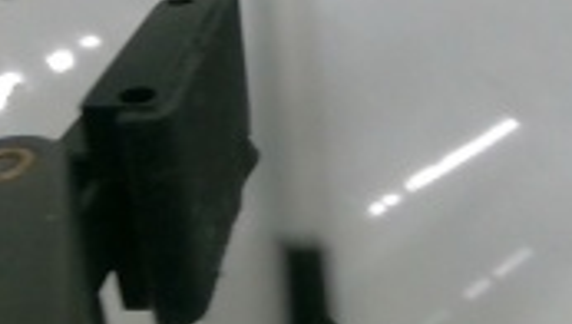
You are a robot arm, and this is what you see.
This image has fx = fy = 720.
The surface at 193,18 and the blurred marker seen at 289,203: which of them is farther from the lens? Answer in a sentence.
From the camera's viewpoint, the farther of the surface at 193,18 and the blurred marker seen at 289,203 is the blurred marker seen at 289,203.

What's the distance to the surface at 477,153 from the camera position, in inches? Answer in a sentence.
The depth of the surface at 477,153 is 6.9 inches.

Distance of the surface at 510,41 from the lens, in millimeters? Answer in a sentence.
The surface at 510,41 appears at a camera distance of 178 millimeters.

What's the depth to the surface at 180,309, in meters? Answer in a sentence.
The surface at 180,309 has a depth from the camera of 0.092 meters.

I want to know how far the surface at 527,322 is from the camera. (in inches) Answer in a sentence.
Seen from the camera, the surface at 527,322 lies at a depth of 6.9 inches.

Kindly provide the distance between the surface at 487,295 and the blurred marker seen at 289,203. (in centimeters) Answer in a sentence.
The real-world distance between the surface at 487,295 and the blurred marker seen at 289,203 is approximately 5.5 centimeters.

